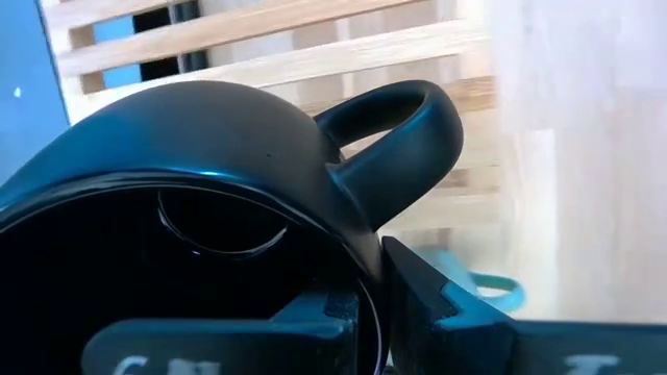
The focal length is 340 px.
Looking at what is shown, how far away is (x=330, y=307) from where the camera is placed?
6.2 centimetres

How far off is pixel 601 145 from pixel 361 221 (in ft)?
0.999

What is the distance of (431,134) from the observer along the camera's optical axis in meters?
0.091

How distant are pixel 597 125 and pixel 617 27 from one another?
0.078 meters

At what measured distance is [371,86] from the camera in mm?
169

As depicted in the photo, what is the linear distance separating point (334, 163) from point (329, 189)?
15mm

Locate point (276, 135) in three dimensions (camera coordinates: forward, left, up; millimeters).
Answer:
(87, 15, 14)

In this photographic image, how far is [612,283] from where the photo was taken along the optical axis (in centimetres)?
30.4

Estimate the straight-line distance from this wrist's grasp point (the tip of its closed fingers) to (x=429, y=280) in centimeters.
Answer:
3.7

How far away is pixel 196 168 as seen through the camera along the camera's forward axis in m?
0.068

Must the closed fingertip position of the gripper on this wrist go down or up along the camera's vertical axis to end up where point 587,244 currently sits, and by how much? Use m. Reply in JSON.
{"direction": "down", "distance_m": 0.029}

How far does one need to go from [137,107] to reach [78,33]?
17.7 centimetres

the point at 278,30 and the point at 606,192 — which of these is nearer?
the point at 278,30

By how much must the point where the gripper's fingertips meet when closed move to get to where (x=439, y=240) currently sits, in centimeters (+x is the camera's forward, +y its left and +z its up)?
(22.9, -9.3, -3.0)

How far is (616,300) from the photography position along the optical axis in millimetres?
305

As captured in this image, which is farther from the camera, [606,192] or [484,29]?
[606,192]

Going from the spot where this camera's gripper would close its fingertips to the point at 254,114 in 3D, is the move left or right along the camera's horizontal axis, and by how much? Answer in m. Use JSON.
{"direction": "left", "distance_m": 0.032}

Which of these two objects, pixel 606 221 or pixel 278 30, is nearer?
pixel 278 30

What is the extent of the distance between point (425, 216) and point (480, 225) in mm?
53

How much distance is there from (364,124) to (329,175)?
3.9 centimetres

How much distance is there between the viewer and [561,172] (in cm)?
30.0

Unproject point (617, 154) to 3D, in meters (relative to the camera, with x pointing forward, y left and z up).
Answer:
(0.286, -0.241, 0.032)

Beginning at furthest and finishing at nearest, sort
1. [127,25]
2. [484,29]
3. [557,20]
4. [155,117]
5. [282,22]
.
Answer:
[557,20] > [127,25] > [282,22] > [484,29] > [155,117]

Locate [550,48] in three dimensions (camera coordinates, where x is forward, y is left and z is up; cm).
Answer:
(28.6, -18.4, 12.3)

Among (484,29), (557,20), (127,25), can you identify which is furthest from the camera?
(557,20)

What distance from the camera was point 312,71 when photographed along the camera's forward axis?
0.174m

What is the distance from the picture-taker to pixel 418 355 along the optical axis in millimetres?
65
